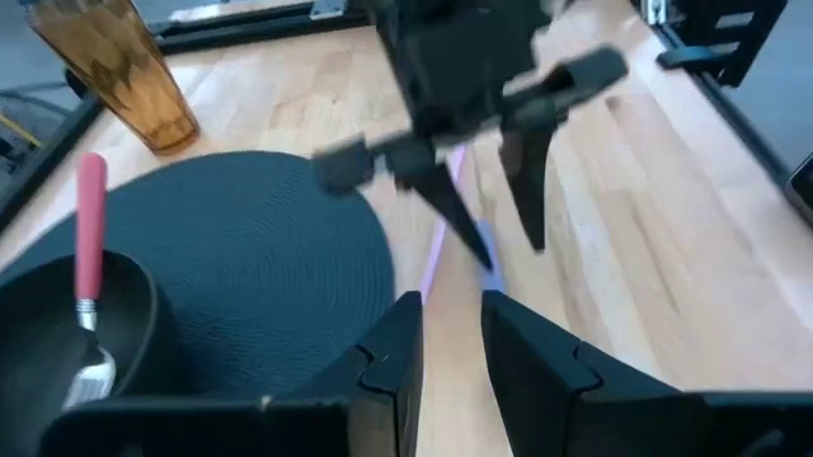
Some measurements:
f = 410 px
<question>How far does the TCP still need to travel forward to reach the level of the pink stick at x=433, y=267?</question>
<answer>19.9 centimetres.</answer>
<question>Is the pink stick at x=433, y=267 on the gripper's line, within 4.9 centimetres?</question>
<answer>no</answer>
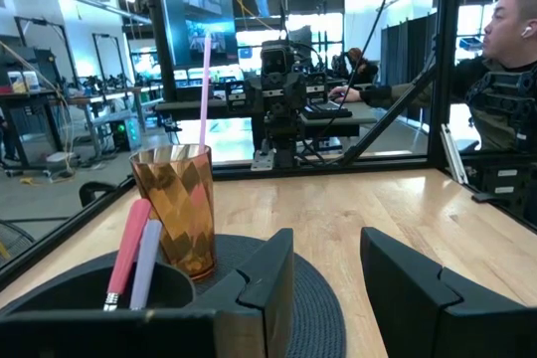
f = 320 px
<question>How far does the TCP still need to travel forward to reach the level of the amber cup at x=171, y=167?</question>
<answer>22.7 centimetres.</answer>
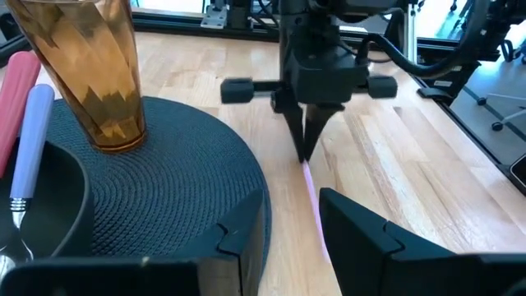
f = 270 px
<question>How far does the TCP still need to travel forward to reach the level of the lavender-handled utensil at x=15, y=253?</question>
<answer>5.0 centimetres.</answer>
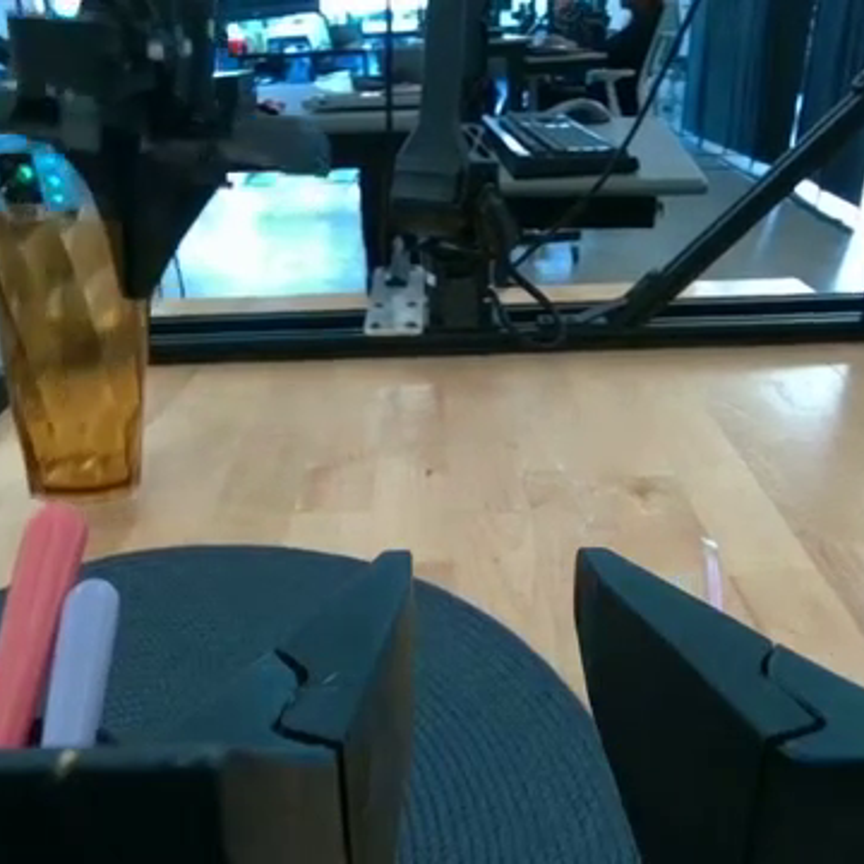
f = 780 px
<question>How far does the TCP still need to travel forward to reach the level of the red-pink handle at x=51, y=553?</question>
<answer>12.1 centimetres.</answer>
